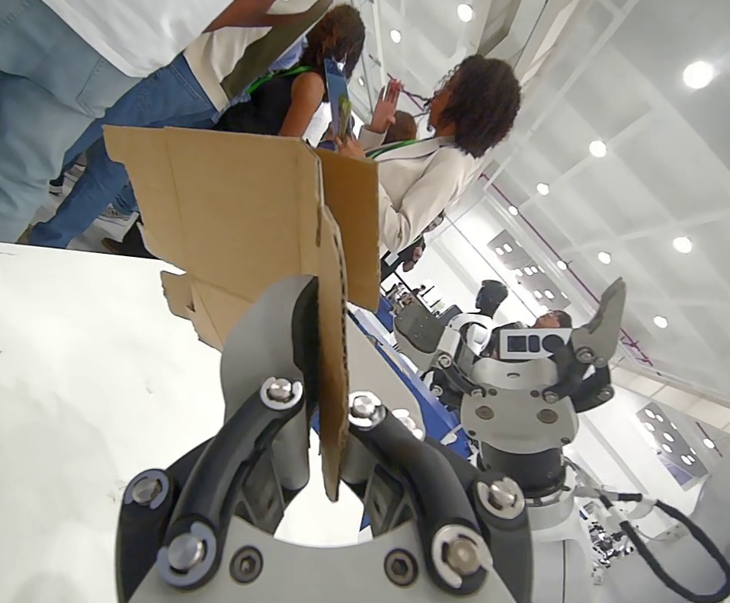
Prompt: Give me the depth of point (83,380). Tell me briefly.
Response: Roughly 34.0 cm.

Prompt: Relative to the camera, is point (529,416) farther off than point (501,602)?
Response: yes

Prompt: Check if point (442,194) is closer to camera than point (464,383).
Response: no

